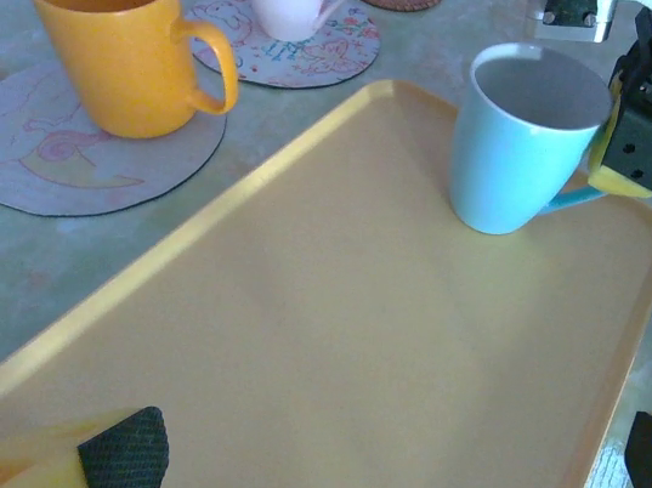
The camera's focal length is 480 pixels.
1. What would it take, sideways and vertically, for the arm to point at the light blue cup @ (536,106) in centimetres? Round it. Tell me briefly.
It needs 9 cm to the right and 1 cm up.
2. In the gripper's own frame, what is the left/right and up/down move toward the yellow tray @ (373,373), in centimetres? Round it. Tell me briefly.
Move 1 cm to the left and 12 cm down.
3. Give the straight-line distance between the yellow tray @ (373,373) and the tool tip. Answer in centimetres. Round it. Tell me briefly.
The yellow tray is 18 cm away.
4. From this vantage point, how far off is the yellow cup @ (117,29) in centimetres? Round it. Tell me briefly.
Looks like 27 cm.
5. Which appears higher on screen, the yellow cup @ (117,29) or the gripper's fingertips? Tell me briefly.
In the image, the yellow cup @ (117,29) appears higher than the gripper's fingertips.
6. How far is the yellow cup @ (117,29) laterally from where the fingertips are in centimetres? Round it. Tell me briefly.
16 cm to the left, approximately.
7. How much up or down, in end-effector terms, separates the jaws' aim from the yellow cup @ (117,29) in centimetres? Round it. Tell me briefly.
Approximately 5 cm up.
